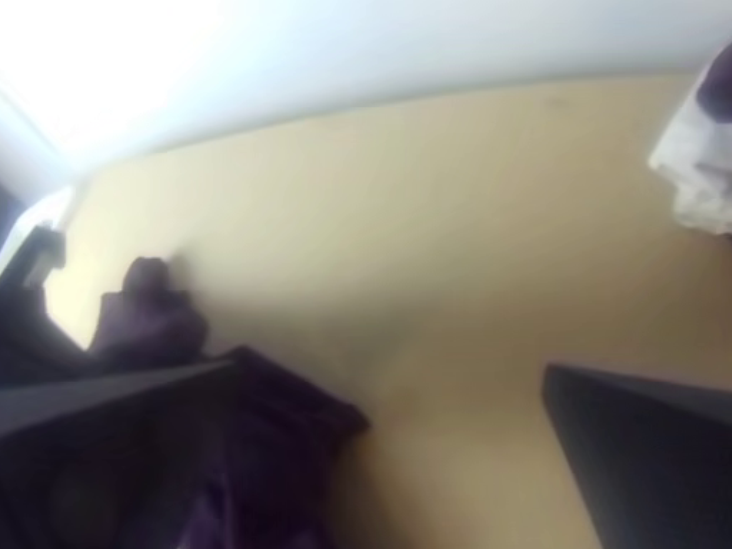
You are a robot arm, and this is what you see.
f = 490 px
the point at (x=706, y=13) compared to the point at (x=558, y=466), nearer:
The point at (x=558, y=466).
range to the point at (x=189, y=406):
8.0cm.
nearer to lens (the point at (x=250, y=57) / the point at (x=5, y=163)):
The point at (x=250, y=57).
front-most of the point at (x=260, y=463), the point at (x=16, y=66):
The point at (x=260, y=463).
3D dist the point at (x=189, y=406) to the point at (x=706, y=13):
67.5cm.
